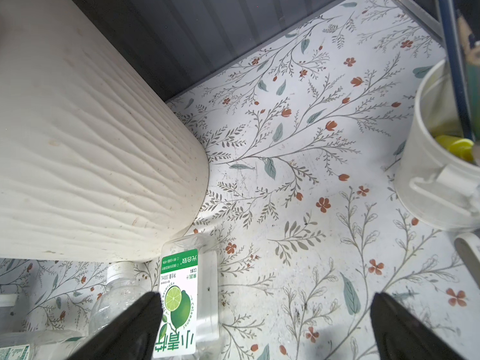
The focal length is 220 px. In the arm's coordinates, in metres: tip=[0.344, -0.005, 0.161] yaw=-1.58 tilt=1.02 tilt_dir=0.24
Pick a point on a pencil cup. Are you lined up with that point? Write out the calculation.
Pencil cup: at (453, 179)
Going straight down, the gripper lands at: (318, 305)
Gap right in the image: about 0.103 m
Gap up in the image: about 0.061 m
Image right, in the arm's axes = (cos(yaw), sin(yaw)) = (cos(-1.58), sin(-1.58)) = (-0.009, -1.000)
Image up, in the arm's axes = (-sin(yaw), cos(yaw)) = (1.000, -0.009)
Move = gap right * image right + gap up * image up = 0.103 * (-0.009, -1.000) + 0.061 * (1.000, -0.009) = (0.060, -0.104) m
Target = tip + move = (0.344, -0.005) + (0.060, -0.104) = (0.404, -0.109) m
Distance to move = sqrt(0.060^2 + (-0.104)^2) = 0.120 m
Lined up (within 0.02 m)? 0.120 >= 0.02, so no
